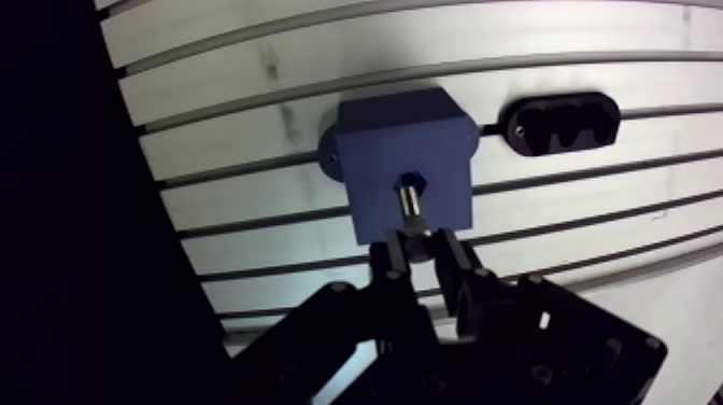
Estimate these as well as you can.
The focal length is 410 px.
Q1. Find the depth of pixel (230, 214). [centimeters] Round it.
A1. 33

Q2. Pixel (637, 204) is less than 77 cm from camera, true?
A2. yes

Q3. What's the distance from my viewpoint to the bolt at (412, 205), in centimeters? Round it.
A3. 19

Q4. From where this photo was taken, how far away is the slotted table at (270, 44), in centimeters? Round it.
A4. 27

